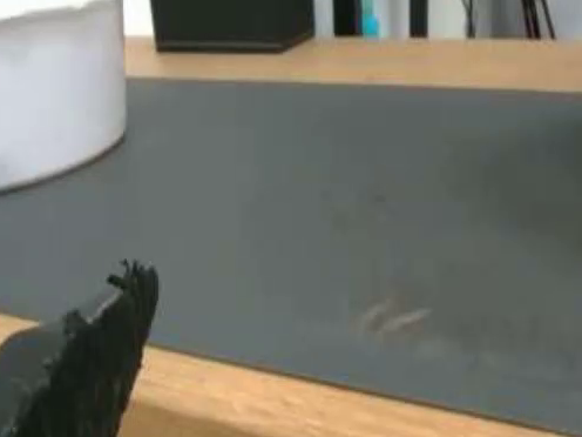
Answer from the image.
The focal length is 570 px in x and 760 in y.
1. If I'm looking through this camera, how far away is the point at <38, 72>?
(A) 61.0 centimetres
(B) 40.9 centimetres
(B) 40.9 centimetres
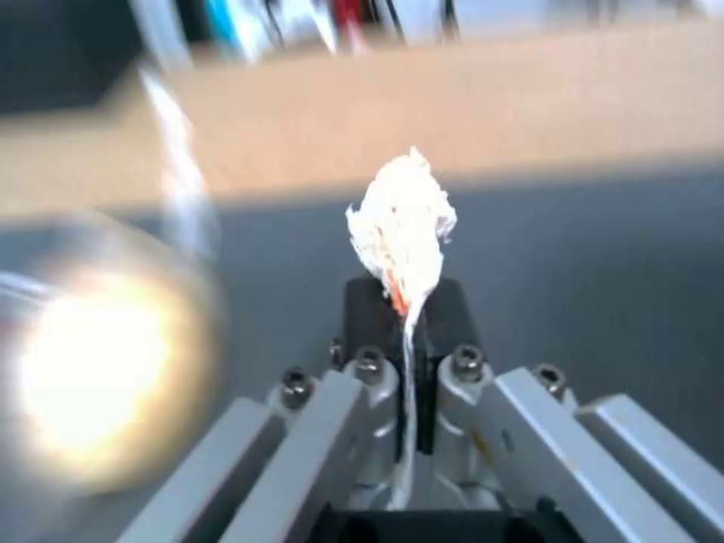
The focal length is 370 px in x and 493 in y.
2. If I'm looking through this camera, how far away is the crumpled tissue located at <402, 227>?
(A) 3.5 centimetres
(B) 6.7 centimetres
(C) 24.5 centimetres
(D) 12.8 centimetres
(D) 12.8 centimetres
